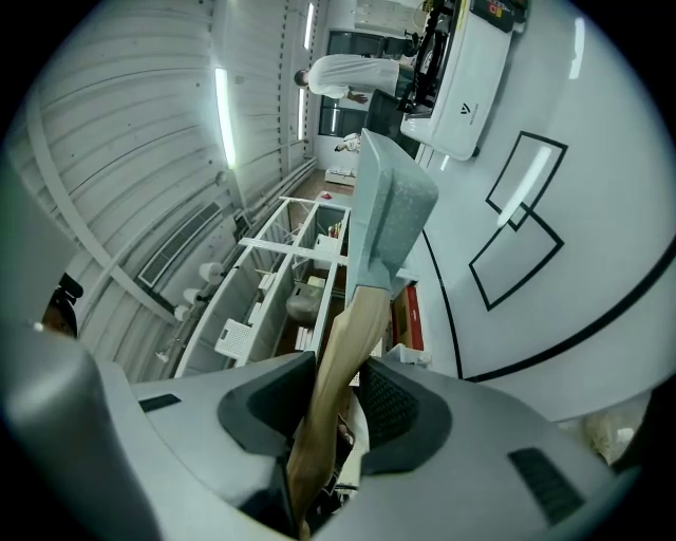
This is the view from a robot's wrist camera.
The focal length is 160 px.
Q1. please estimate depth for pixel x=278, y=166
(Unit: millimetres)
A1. 3208 millimetres.

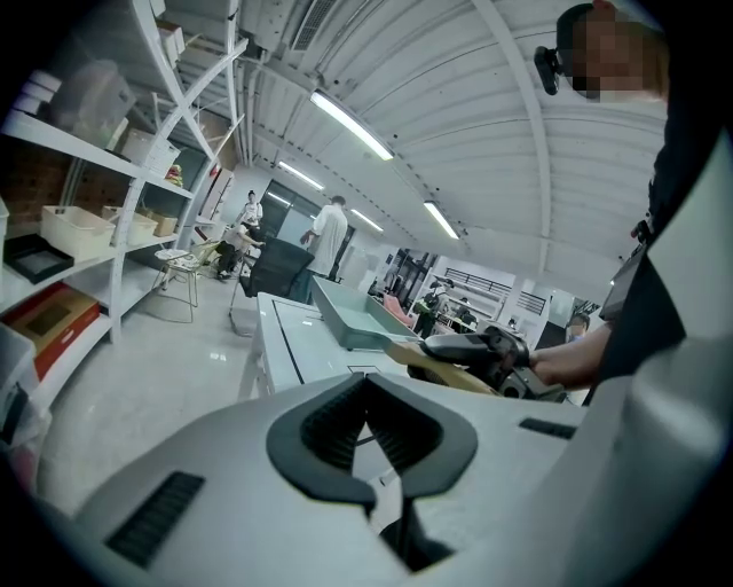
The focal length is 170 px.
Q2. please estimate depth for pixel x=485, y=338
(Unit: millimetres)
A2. 197 millimetres.

